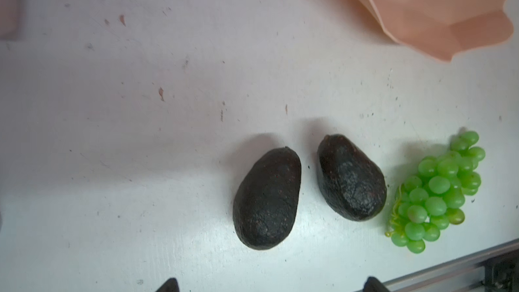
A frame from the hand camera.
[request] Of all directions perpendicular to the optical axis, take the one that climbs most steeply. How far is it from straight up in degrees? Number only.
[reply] 77
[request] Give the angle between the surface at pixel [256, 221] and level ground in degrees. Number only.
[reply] 17
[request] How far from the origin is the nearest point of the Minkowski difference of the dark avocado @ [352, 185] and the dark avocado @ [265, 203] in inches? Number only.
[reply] 1.0
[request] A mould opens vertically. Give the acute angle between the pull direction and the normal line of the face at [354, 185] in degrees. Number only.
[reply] 14
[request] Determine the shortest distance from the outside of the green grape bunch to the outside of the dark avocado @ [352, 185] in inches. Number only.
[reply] 1.9
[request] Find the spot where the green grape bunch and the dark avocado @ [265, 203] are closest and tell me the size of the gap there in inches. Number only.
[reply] 5.1
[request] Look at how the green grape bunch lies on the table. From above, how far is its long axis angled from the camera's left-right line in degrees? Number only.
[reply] 41
